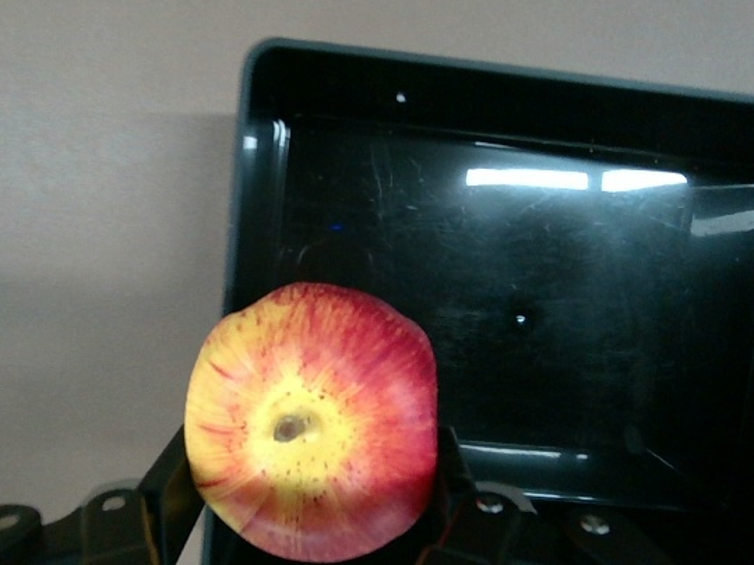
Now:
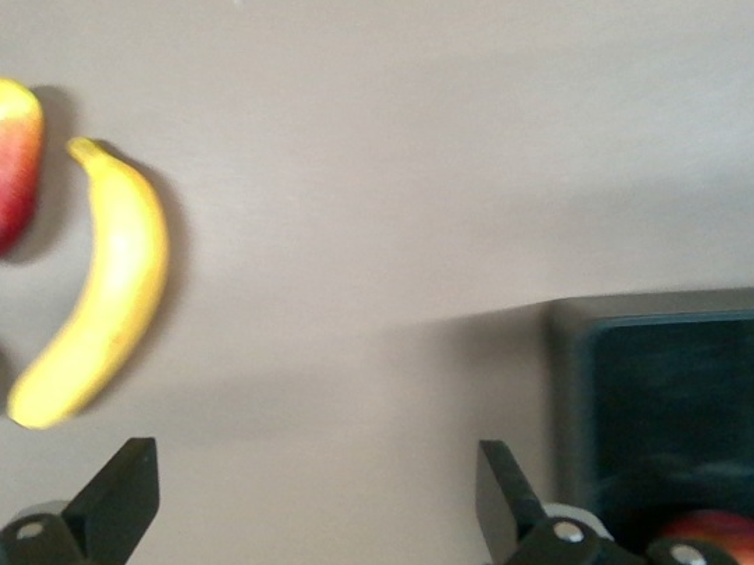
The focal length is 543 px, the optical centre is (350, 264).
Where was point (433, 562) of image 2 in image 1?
[136, 380]
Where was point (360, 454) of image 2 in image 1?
[76, 250]
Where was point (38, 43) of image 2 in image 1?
out of view
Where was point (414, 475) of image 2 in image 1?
[129, 280]
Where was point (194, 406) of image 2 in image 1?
out of view
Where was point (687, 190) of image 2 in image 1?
[441, 28]
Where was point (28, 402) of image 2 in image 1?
out of view
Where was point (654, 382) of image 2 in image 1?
[382, 214]
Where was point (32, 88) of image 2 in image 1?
out of view
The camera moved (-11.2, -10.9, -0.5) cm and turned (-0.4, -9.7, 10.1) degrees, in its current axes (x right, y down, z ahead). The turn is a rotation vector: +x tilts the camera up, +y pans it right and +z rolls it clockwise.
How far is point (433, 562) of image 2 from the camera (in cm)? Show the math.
In image 1: (136, 380)
Lens distortion: small
With the camera's turn undone = (136, 380) rotated by (0.4, 9.7, -10.1) degrees = (258, 397)
Disparity in x = 258 - 433 = -175 px
Pixels from centre = 258 - 350 = -92 px
Depth = (focal length × move right - pixels from centre × move ahead) / disparity = (543 × (-11.2) - (-92) × (-0.5)) / (-175) = (-6081.6 - 46) / (-175) = -6127.6 / (-175) = 35.0 cm
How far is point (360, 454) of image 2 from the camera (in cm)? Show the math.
In image 1: (76, 250)
Lens distortion: small
With the camera's turn undone = (76, 250) rotated by (0.4, 9.7, -10.1) degrees = (184, 285)
Disparity in x = 184 - 360 = -176 px
Pixels from centre = 184 - 350 = -166 px
Depth = (focal length × move right - pixels from centre × move ahead) / disparity = (543 × (-11.2) - (-166) × (-0.5)) / (-176) = (-6081.6 - 83) / (-176) = -6164.6 / (-176) = 35.0 cm
